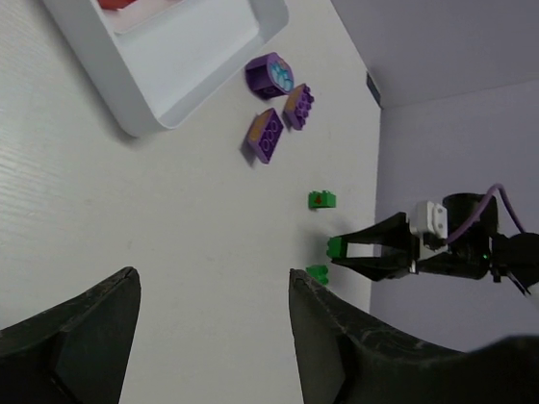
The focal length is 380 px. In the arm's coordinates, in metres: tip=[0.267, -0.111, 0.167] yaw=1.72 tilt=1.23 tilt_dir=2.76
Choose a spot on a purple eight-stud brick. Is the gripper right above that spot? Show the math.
Purple eight-stud brick: pixel (298, 105)
Spot straight below the gripper: (20, 269)
Error right in the picture ≈ 0.339 m
Error up in the picture ≈ 0.214 m
Picture right, in the arm's axes = (cos(yaw), sin(yaw)) = (cos(1.72), sin(1.72)) = (-0.149, 0.989)
Picture up, in the arm's axes = (-sin(yaw), cos(yaw)) = (-0.989, -0.149)
Move = error right × picture right + error up × picture up = 0.339 × (-0.149, 0.989) + 0.214 × (-0.989, -0.149) = (-0.262, 0.303) m
Goal = tip + move = (0.267, -0.111) + (-0.262, 0.303) = (0.005, 0.192) m
Distance to move = √((-0.262)² + 0.303²) = 0.401 m
Lined up (within 0.02 m)? 0.401 ≥ 0.02, so no
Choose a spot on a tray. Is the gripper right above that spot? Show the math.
Tray: pixel (155, 57)
Spot straight below the gripper: (20, 269)
Error right in the picture ≈ 0.101 m
Error up in the picture ≈ 0.183 m
Picture right, in the arm's axes = (cos(yaw), sin(yaw)) = (cos(1.72), sin(1.72)) = (-0.149, 0.989)
Picture up, in the arm's axes = (-sin(yaw), cos(yaw)) = (-0.989, -0.149)
Move = error right × picture right + error up × picture up = 0.101 × (-0.149, 0.989) + 0.183 × (-0.989, -0.149) = (-0.196, 0.073) m
Goal = tip + move = (0.267, -0.111) + (-0.196, 0.073) = (0.071, -0.038) m
Distance to move = √((-0.196)² + 0.073²) = 0.209 m
Lined up (within 0.02 m)? 0.209 ≥ 0.02, so no
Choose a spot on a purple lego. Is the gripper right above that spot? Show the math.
Purple lego: pixel (263, 137)
Spot straight below the gripper: (20, 269)
Error right in the picture ≈ 0.253 m
Error up in the picture ≈ 0.148 m
Picture right, in the arm's axes = (cos(yaw), sin(yaw)) = (cos(1.72), sin(1.72)) = (-0.149, 0.989)
Picture up, in the arm's axes = (-sin(yaw), cos(yaw)) = (-0.989, -0.149)
Move = error right × picture right + error up × picture up = 0.253 × (-0.149, 0.989) + 0.148 × (-0.989, -0.149) = (-0.184, 0.228) m
Goal = tip + move = (0.267, -0.111) + (-0.184, 0.228) = (0.083, 0.117) m
Distance to move = √((-0.184)² + 0.228²) = 0.293 m
Lined up (within 0.02 m)? 0.293 ≥ 0.02, so no
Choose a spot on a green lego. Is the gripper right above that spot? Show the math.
Green lego: pixel (324, 199)
Spot straight below the gripper: (20, 269)
Error right in the picture ≈ 0.416 m
Error up in the picture ≈ 0.096 m
Picture right, in the arm's axes = (cos(yaw), sin(yaw)) = (cos(1.72), sin(1.72)) = (-0.149, 0.989)
Picture up, in the arm's axes = (-sin(yaw), cos(yaw)) = (-0.989, -0.149)
Move = error right × picture right + error up × picture up = 0.416 × (-0.149, 0.989) + 0.096 × (-0.989, -0.149) = (-0.157, 0.397) m
Goal = tip + move = (0.267, -0.111) + (-0.157, 0.397) = (0.110, 0.286) m
Distance to move = √((-0.157)² + 0.397²) = 0.427 m
Lined up (within 0.02 m)? 0.427 ≥ 0.02, so no
